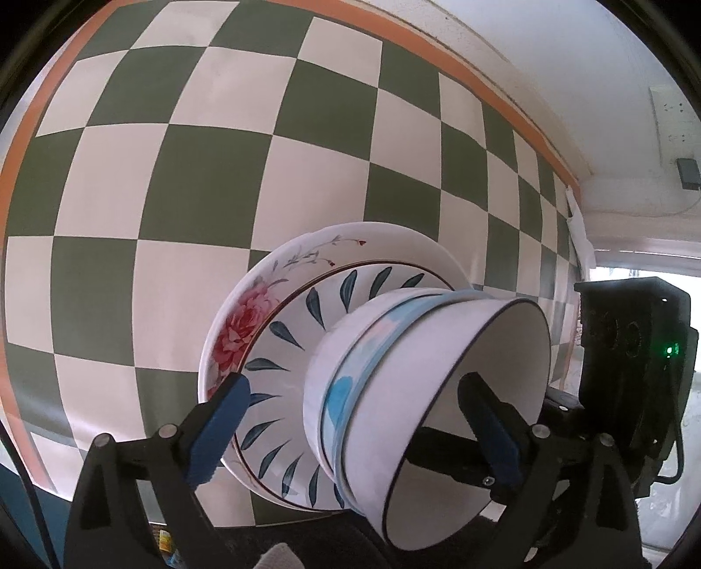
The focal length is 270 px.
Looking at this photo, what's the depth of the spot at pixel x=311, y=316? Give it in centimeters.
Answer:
14.3 centimeters
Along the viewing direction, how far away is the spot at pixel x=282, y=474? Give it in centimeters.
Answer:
14.0 centimeters
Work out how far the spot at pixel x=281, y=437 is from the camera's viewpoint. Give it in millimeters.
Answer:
146 millimeters
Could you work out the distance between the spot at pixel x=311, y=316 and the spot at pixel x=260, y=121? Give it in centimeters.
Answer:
13.5 centimeters
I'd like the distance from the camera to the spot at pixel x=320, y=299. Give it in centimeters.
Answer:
14.0 centimeters
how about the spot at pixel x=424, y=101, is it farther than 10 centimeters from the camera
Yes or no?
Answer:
yes
